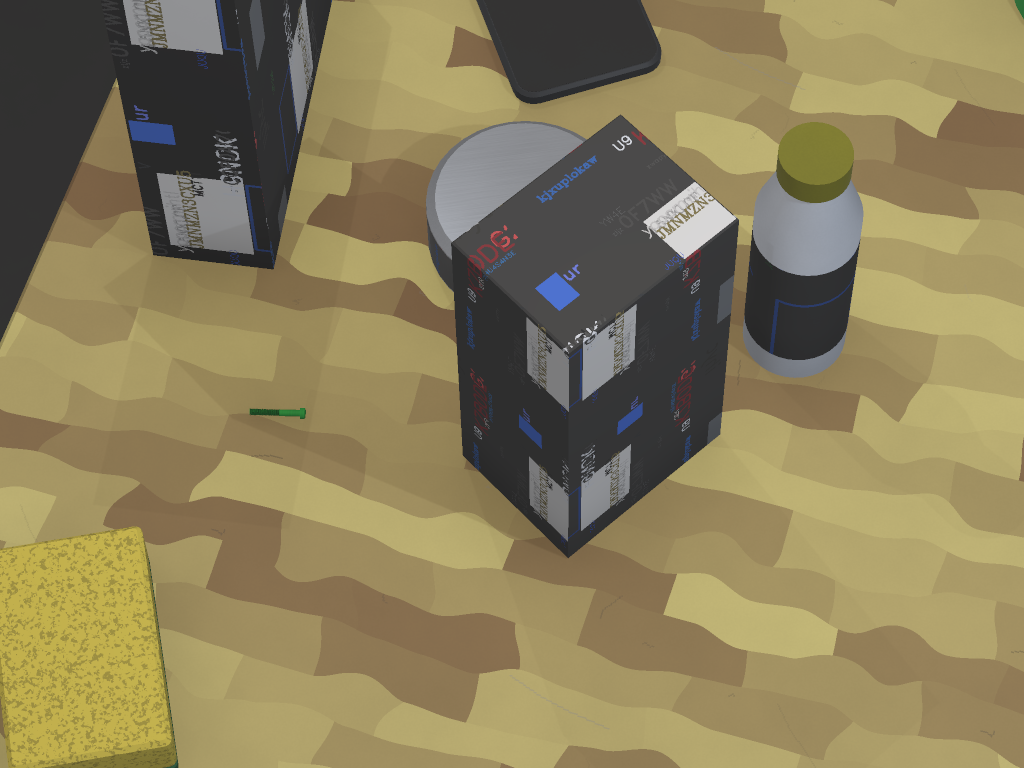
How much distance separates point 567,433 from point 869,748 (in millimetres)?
182

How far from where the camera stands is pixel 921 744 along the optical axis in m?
1.278

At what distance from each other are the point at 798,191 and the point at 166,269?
11.83 inches

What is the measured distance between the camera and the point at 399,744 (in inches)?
50.42

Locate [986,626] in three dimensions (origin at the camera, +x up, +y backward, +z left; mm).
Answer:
(-99, -1304, -194)

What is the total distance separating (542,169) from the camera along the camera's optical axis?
1.378m

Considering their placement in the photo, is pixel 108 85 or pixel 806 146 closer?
pixel 806 146

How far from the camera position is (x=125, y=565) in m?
1.290

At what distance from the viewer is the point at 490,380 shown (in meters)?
1.262

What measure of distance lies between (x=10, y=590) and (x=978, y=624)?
1.294ft

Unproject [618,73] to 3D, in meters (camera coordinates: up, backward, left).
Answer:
(0.140, -1.437, -0.048)

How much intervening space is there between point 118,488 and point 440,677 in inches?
6.41

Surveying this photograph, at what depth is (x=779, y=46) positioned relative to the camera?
1452 mm

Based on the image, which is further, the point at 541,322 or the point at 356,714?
the point at 356,714

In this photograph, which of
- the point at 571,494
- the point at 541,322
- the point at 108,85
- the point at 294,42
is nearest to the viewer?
the point at 541,322

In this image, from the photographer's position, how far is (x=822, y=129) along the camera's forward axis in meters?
1.262

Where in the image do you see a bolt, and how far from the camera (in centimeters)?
(279, 412), 135.5 centimeters

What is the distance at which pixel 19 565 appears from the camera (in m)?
1.290

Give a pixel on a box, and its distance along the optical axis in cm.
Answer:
(593, 333), 118.1 cm
